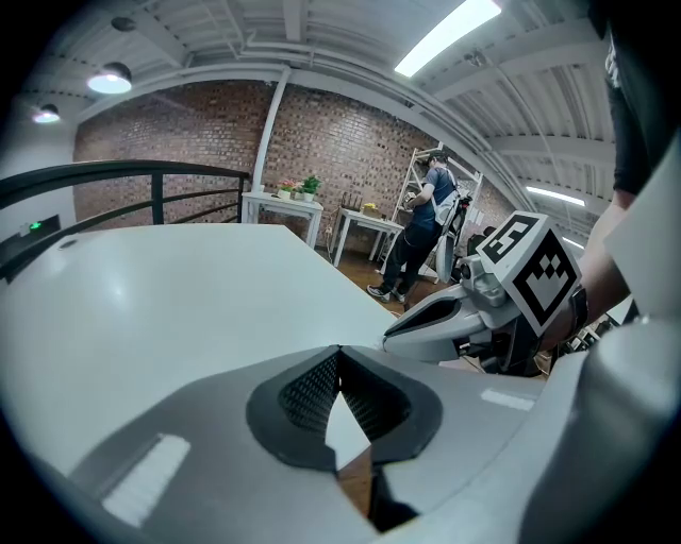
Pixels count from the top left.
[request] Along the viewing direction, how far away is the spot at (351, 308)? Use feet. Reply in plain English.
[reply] Approximately 0.8 ft.
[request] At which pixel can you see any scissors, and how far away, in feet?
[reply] I can't see the scissors here.
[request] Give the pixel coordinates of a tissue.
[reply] I can't find the tissue in this picture.
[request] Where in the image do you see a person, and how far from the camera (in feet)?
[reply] (422, 230), 4.5 ft
